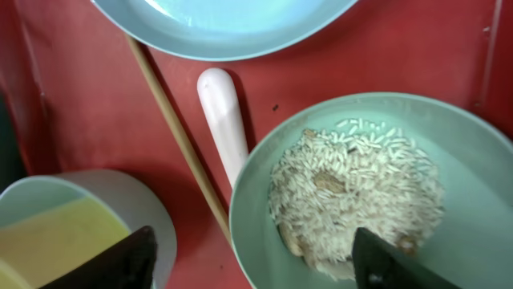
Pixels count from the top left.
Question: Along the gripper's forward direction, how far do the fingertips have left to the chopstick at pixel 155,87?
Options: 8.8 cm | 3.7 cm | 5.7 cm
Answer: 8.8 cm

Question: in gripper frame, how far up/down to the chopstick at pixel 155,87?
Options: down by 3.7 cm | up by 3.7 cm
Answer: up by 3.7 cm

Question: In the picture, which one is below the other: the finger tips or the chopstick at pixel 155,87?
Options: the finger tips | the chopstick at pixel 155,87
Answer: the finger tips

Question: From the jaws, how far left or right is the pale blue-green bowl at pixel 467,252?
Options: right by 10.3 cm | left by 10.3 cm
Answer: right by 10.3 cm

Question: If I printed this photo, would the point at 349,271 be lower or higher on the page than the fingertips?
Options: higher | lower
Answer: lower

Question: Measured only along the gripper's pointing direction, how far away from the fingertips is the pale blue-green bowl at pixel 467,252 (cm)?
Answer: 2.0 cm

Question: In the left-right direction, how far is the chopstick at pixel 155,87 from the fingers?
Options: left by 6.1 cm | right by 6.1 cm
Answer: left by 6.1 cm

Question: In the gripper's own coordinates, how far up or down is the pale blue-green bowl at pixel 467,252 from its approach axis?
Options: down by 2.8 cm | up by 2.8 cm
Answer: down by 2.8 cm

